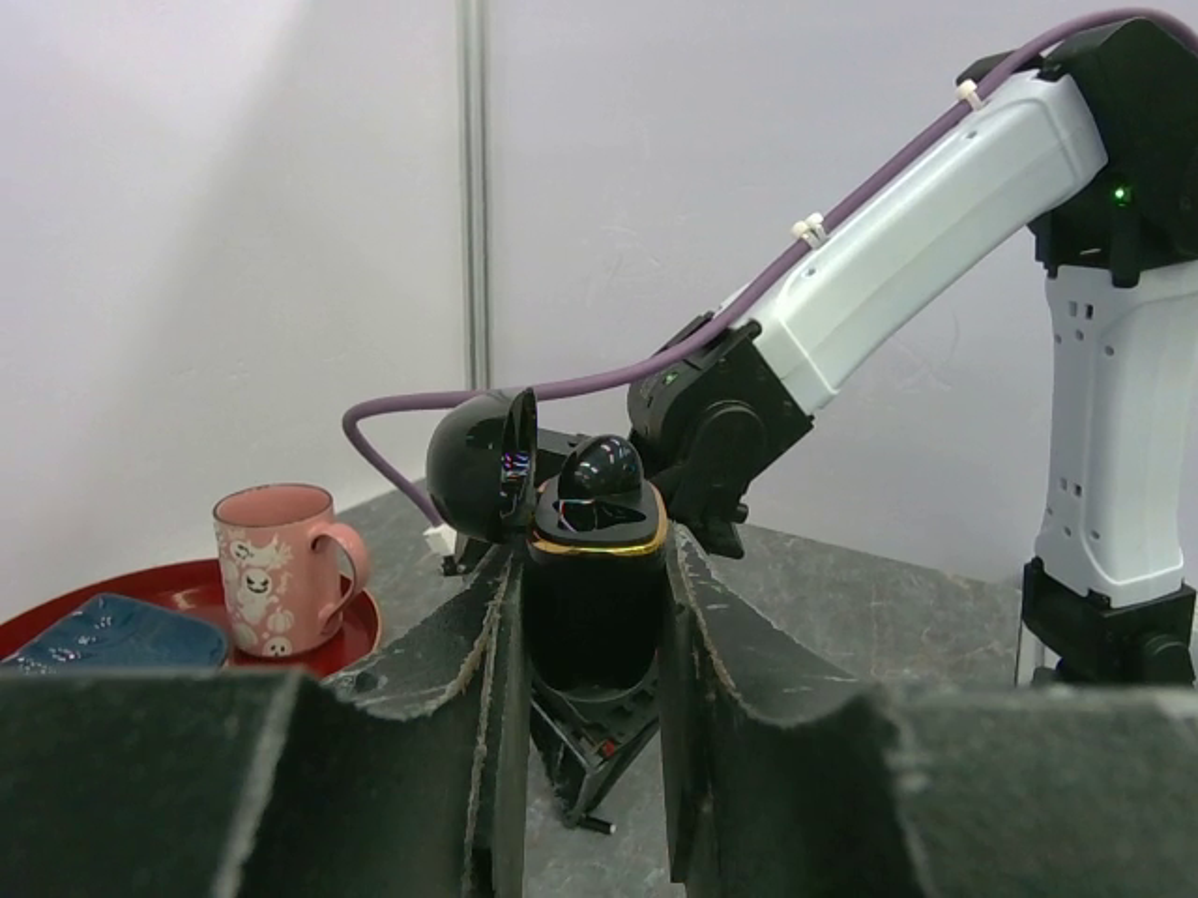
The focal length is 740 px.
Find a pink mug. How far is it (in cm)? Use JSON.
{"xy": [281, 534], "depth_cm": 53.7}
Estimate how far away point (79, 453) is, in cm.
63.6
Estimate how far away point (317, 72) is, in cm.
76.5
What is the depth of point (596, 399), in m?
0.976
